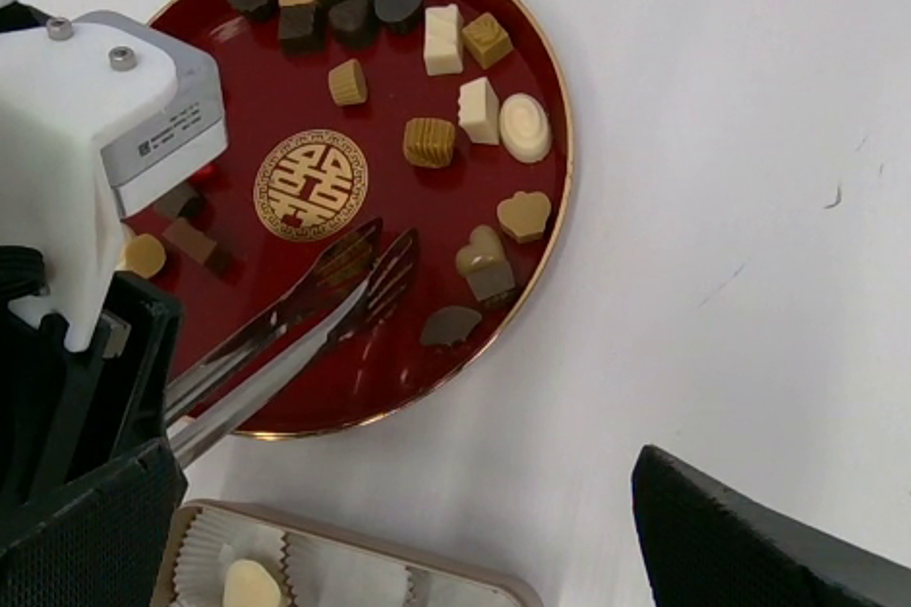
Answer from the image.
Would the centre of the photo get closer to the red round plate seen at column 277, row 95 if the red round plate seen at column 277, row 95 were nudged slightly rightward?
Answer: yes
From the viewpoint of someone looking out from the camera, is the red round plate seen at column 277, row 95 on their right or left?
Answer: left
